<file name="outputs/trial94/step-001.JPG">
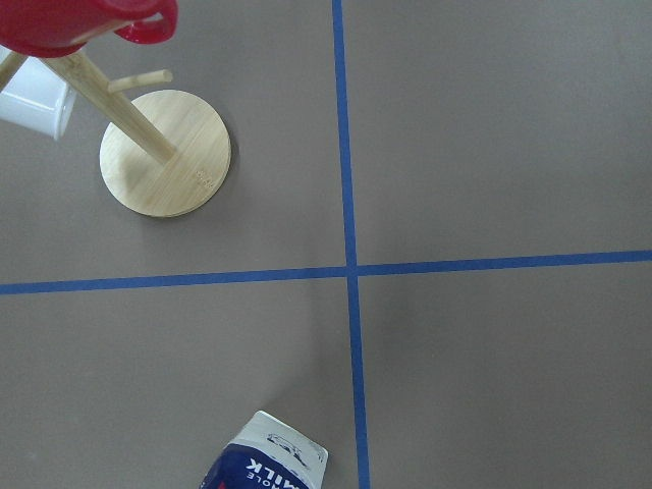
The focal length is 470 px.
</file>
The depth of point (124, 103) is 35.0 cm.
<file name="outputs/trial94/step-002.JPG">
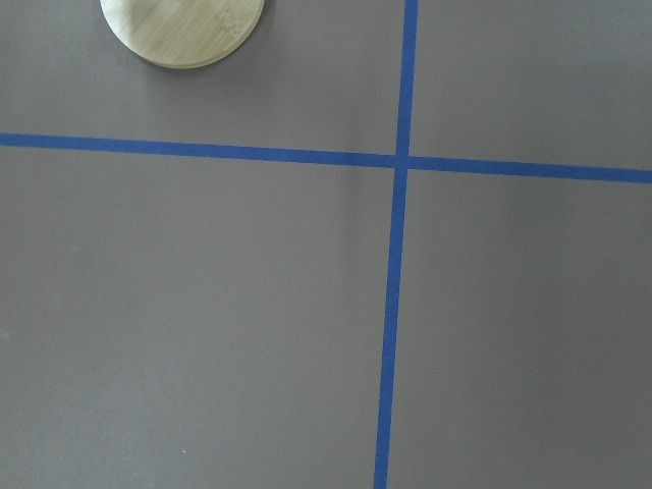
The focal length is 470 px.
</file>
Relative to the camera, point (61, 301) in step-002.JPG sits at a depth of 37.0 cm.
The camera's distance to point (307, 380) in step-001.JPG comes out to 43.3 cm.
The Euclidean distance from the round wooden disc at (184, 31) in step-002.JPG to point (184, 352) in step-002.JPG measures 24.4 cm.
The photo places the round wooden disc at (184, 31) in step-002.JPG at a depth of 35.4 cm.
